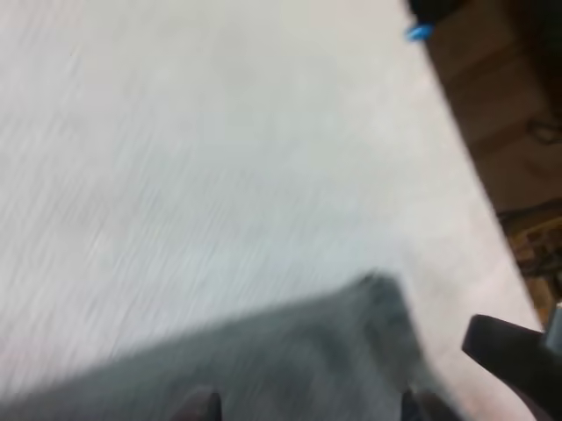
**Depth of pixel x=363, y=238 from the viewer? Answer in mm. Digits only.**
360

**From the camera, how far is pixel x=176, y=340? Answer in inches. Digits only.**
9.0

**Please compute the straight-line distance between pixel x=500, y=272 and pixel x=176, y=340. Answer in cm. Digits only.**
38.0

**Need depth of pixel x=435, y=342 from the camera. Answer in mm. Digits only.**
386

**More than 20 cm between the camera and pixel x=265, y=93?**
yes

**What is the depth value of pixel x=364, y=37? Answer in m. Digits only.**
0.458

